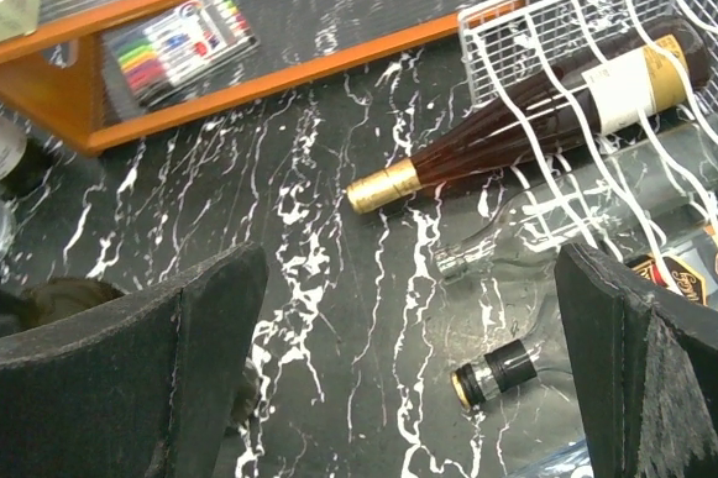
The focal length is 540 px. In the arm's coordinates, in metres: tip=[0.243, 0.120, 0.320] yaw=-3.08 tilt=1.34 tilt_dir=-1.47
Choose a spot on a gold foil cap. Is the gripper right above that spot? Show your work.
Gold foil cap: pixel (378, 189)
Where the gripper would land: (484, 375)
Gap right in the picture: about -0.084 m
Gap up in the picture: about 0.156 m
Picture right, in the arm's axes = (cos(yaw), sin(yaw)) = (cos(-3.08), sin(-3.08)) = (-0.998, -0.062)
Picture up, in the arm's axes = (-sin(yaw), cos(yaw)) = (0.062, -0.998)
Move = gap right * picture right + gap up * picture up = -0.084 * (-0.998, -0.062) + 0.156 * (0.062, -0.998) = (0.094, -0.150) m
Target = tip + move = (0.243, 0.120) + (0.094, -0.150) = (0.337, -0.030) m
Length of the move = sqrt(0.094^2 + (-0.150)^2) = 0.177 m
Lined up (within 0.02 m)? 0.177 >= 0.02, so no
